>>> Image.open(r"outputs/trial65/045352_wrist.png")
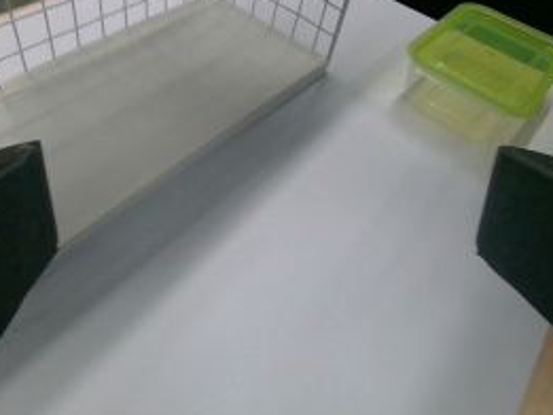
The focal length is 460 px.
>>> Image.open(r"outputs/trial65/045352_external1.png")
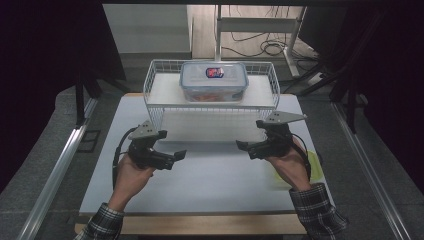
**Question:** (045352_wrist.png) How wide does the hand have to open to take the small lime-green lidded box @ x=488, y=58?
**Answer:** 11.0 cm

